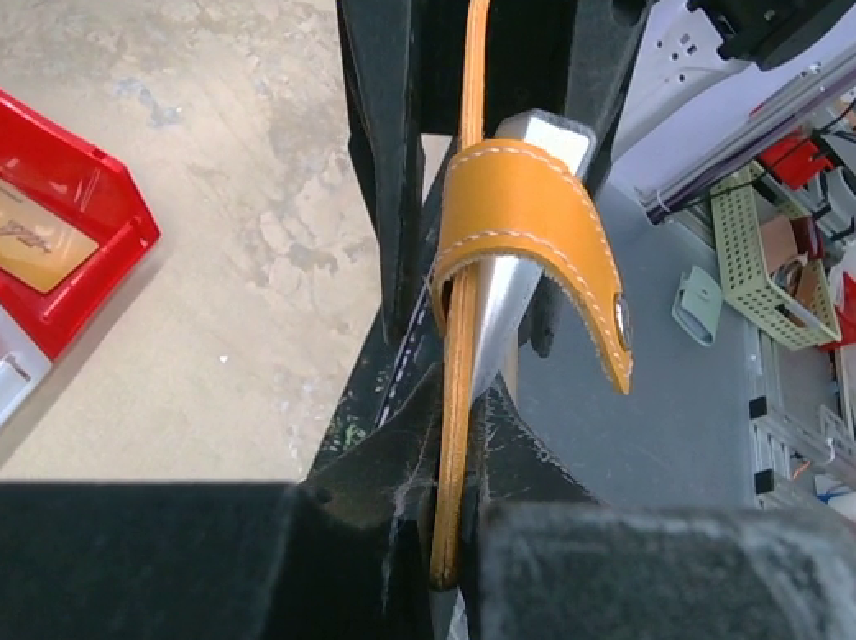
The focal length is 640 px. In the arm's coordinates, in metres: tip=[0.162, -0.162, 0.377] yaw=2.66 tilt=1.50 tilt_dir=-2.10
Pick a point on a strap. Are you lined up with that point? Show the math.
Strap: at (515, 202)
Where the gripper would land if lowered straight down: (467, 377)
Gap right in the picture ≈ -0.023 m (measured in the arm's xy plane; from this camera angle, the point appears right of the landing spot)
Gap up in the picture ≈ 0.004 m
Picture right, in the arm's axes = (cos(yaw), sin(yaw)) = (cos(2.66), sin(2.66)) = (-0.886, 0.463)
Picture up, in the arm's axes = (-sin(yaw), cos(yaw)) = (-0.463, -0.886)
Move = gap right × picture right + gap up × picture up = -0.023 × (-0.886, 0.463) + 0.004 × (-0.463, -0.886) = (0.019, -0.014) m
New position = tip + move = (0.162, -0.162) + (0.019, -0.014) = (0.181, -0.176) m
Distance to move = √(0.019² + (-0.014)²) = 0.024 m
Lined up (within 0.02 m)? 0.024 ≥ 0.02, so no
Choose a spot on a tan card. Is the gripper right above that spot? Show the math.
Tan card: at (13, 232)
Where the gripper would land if lowered straight down: (467, 377)
Gap right in the picture ≈ -0.152 m
Gap up in the picture ≈ 0.217 m
Picture right, in the arm's axes = (cos(yaw), sin(yaw)) = (cos(2.66), sin(2.66)) = (-0.886, 0.463)
Picture up, in the arm's axes = (-sin(yaw), cos(yaw)) = (-0.463, -0.886)
Move = gap right × picture right + gap up × picture up = -0.152 × (-0.886, 0.463) + 0.217 × (-0.463, -0.886) = (0.034, -0.263) m
New position = tip + move = (0.162, -0.162) + (0.034, -0.263) = (0.196, -0.425) m
Distance to move = √(0.034² + (-0.263)²) = 0.265 m
Lined up (within 0.02 m)? 0.265 ≥ 0.02, so no
